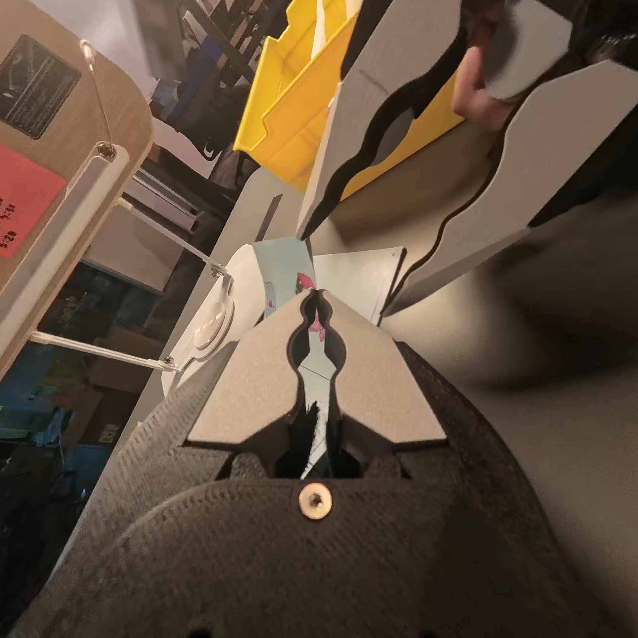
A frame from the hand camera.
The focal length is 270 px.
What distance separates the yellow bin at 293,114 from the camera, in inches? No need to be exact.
7
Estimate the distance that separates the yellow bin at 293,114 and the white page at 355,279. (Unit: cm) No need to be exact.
13
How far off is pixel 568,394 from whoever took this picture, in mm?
102
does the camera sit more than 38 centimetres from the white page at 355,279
no
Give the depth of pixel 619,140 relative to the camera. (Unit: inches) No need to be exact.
3
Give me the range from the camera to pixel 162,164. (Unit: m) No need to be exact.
2.30
